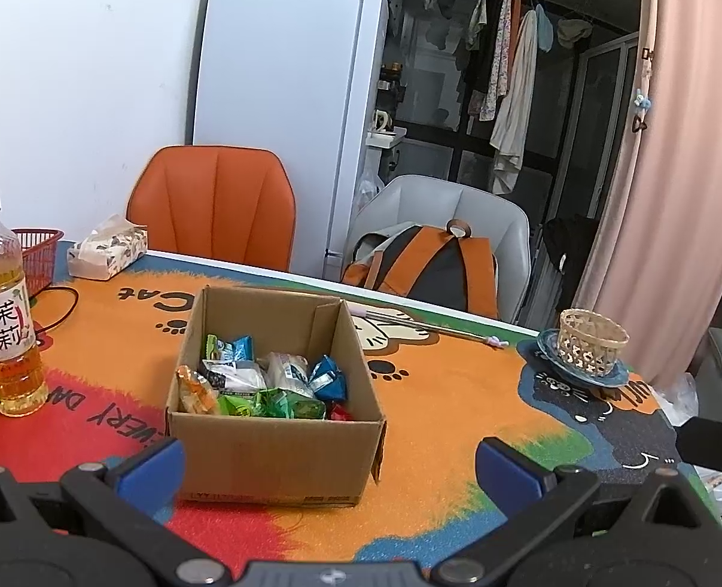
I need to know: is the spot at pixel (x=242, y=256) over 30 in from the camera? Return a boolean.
true
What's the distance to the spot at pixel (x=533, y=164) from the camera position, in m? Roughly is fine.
Looks like 3.25 m.
